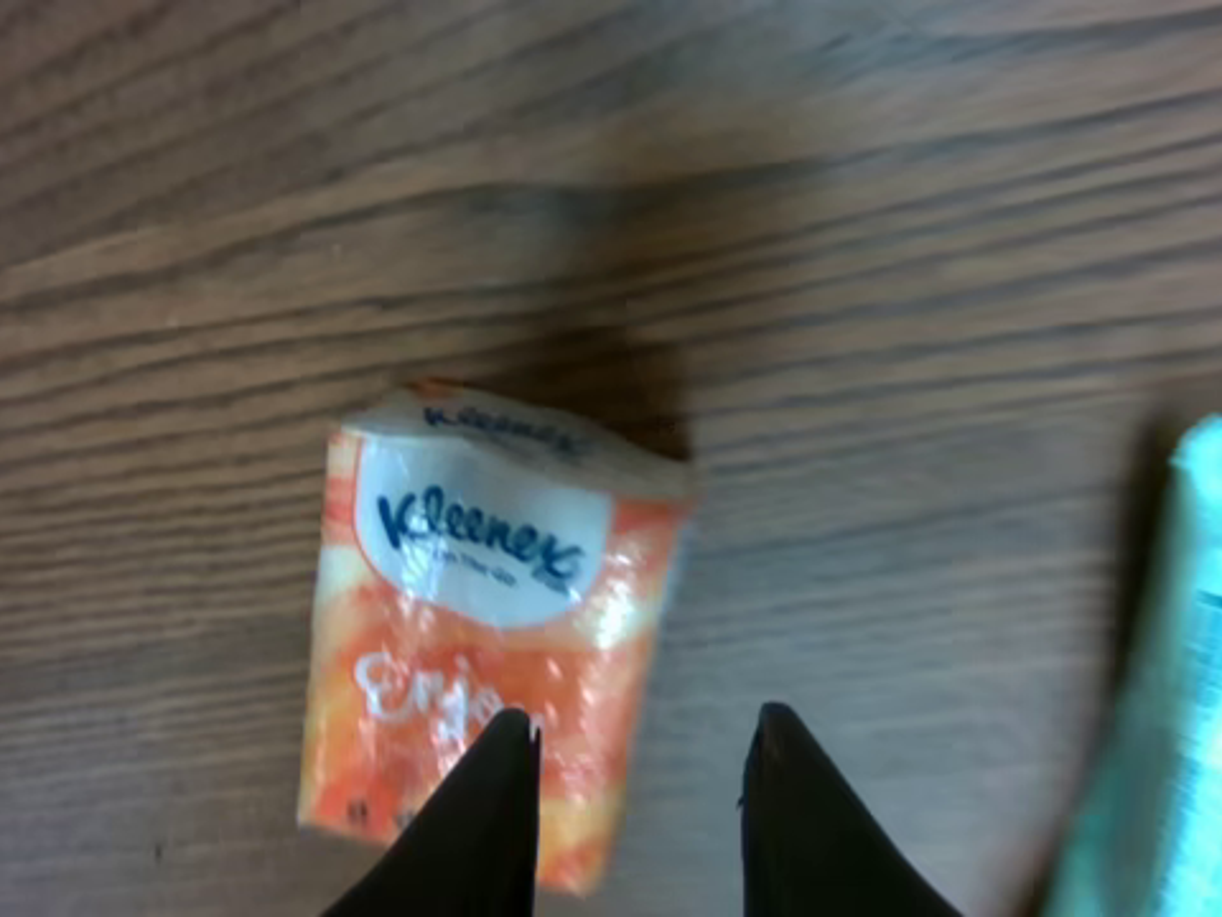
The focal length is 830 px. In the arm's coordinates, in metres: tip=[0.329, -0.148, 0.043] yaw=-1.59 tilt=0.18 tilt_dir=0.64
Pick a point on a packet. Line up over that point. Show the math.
Packet: at (505, 523)
Where the gripper would land: (643, 637)
Gap right in the picture ≈ -0.018 m
Gap up in the picture ≈ 0.018 m
Picture right, in the arm's axes = (cos(yaw), sin(yaw)) = (cos(-1.59), sin(-1.59)) = (-0.019, -1.000)
Picture up, in the arm's axes = (-sin(yaw), cos(yaw)) = (1.000, -0.019)
Move = gap right × picture right + gap up × picture up = -0.018 × (-0.019, -1.000) + 0.018 × (1.000, -0.019) = (0.018, 0.018) m
New position = tip + move = (0.329, -0.148) + (0.018, 0.018) = (0.347, -0.130) m
Length of the move = √(0.018² + 0.018²) = 0.025 m
Already lined up (within 0.02 m)? 0.025 ≥ 0.02, so no
